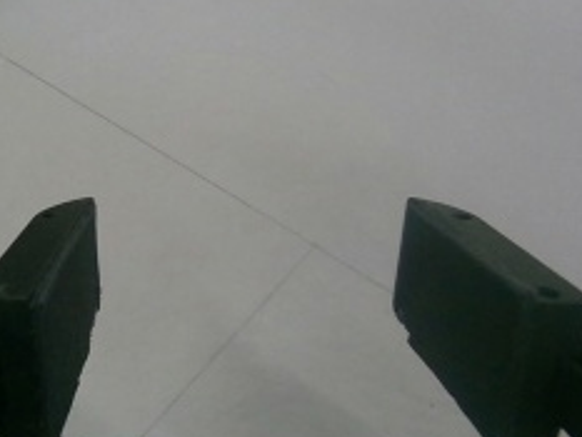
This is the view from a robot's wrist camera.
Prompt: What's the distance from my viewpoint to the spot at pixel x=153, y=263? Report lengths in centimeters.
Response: roughly 17.2 centimeters

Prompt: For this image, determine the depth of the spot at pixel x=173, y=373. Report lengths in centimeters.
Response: roughly 15.1 centimeters

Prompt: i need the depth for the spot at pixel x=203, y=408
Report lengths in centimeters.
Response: roughly 14.5 centimeters

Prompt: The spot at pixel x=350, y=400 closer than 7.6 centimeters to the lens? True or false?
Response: false

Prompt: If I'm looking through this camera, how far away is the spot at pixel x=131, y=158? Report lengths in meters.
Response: roughly 0.199 meters

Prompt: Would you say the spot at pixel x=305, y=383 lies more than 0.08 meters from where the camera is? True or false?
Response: true

